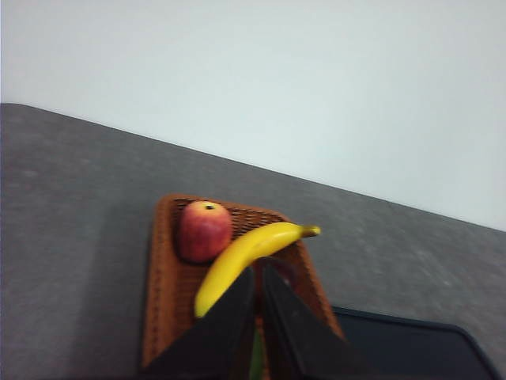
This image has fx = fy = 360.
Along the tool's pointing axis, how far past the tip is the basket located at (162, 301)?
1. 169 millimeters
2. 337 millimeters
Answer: 1
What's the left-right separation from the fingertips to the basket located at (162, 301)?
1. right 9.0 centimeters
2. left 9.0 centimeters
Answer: 2
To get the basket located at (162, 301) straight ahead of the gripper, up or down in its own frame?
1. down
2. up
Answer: 1
